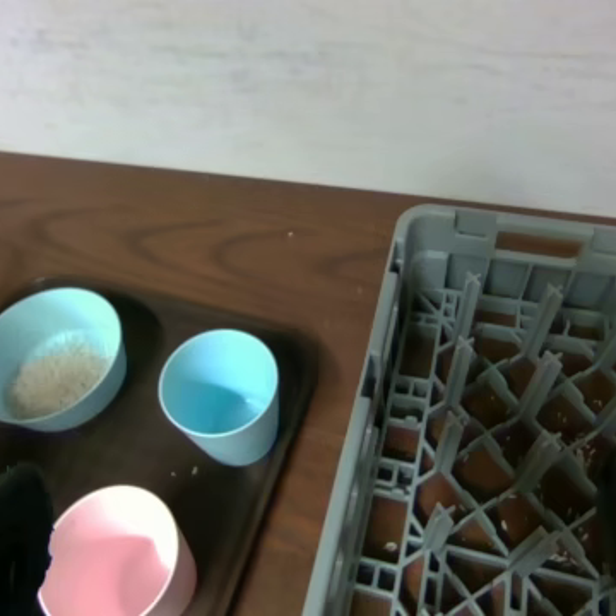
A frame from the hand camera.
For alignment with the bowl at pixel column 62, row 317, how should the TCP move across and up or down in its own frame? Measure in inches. Left by 8.5in, down by 5.2in
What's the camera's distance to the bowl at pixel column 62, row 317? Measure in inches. 18.5in
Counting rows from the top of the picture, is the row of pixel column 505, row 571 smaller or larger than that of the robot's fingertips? Larger
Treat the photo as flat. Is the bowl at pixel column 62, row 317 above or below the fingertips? Above
